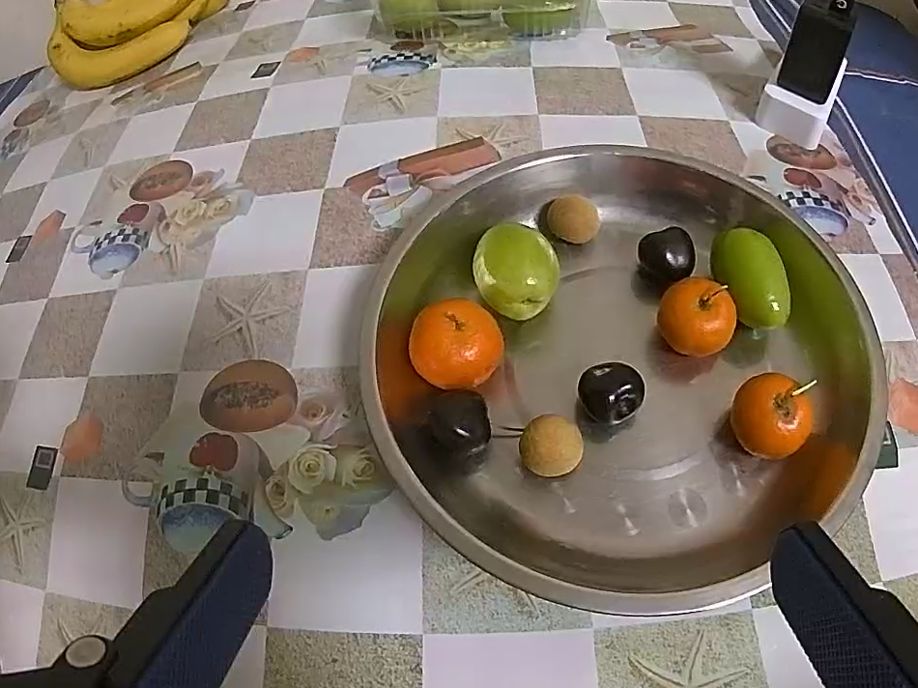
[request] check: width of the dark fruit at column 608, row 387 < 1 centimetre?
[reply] Nope
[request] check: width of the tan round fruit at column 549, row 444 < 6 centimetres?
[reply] Yep
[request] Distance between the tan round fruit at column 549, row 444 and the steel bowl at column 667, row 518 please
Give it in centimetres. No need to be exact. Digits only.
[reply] 6
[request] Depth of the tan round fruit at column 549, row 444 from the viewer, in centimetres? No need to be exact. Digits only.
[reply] 24
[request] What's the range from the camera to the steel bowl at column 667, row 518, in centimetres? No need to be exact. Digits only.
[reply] 24
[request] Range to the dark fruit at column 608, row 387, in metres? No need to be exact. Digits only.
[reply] 0.25
